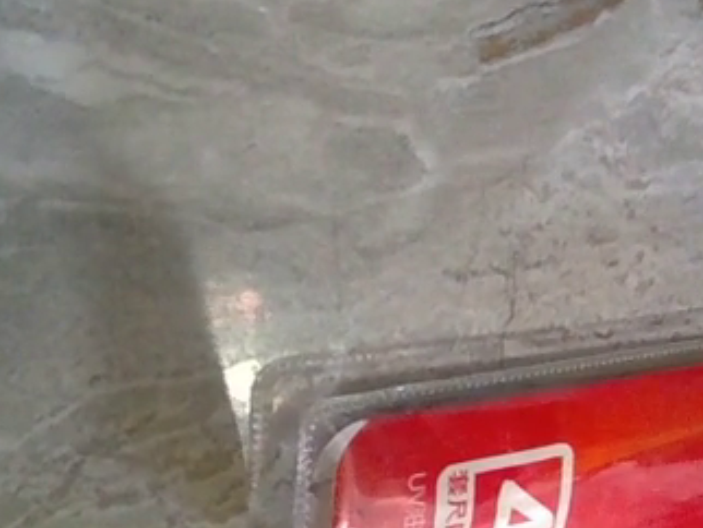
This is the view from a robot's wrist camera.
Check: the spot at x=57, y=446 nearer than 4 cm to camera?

no

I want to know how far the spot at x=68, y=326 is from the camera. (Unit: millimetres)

Somewhere near 77 mm.

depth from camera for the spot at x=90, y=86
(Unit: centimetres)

That's 7.1 cm.

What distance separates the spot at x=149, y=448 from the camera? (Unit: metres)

0.086 m.

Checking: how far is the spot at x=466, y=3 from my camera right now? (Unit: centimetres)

9.2 cm.

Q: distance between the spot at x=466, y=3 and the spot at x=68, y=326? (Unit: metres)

~0.052 m

